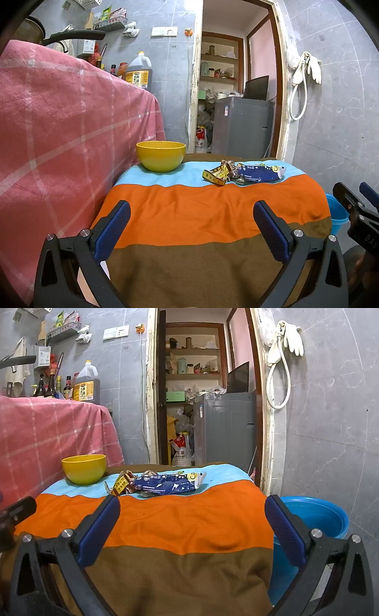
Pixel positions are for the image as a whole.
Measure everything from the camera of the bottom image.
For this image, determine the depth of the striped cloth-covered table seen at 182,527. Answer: about 21.5 cm
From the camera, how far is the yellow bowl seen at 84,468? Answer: about 35.3 cm
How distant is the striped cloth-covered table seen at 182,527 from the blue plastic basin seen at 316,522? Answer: about 43.4 cm
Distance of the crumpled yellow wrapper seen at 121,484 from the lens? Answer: about 31.6 cm
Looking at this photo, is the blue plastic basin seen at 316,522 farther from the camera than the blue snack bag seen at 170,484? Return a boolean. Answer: true
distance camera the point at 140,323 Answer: about 71.4 cm
